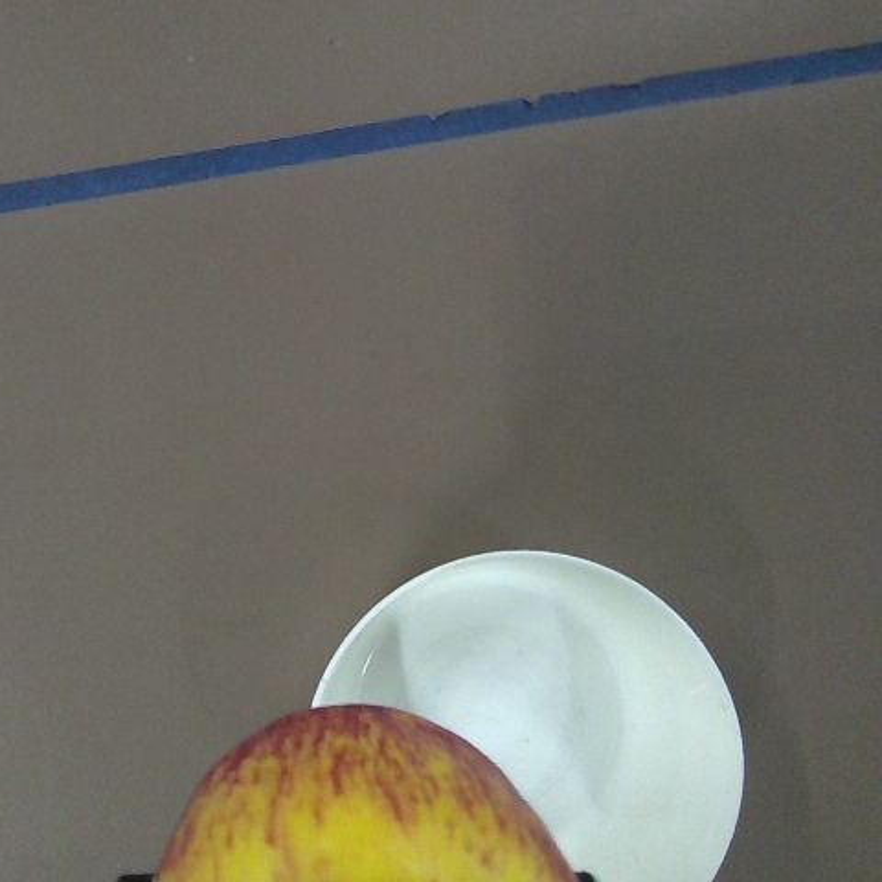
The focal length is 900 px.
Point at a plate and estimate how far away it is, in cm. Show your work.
Location: (537, 653)
Opposite edges: (393, 591), (737, 808)
Span in the image = sqrt((737 - 393)**2 + (808 - 591)**2) = 407 px
Real span ~ 12.0 cm
Distance = focal length * real span / span in the image = 900 * 12.0 / 407 = 26.5 cm
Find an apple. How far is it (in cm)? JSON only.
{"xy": [344, 791], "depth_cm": 13.0}
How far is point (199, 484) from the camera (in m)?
0.307
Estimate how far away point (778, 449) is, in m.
0.298
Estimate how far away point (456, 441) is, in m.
0.303
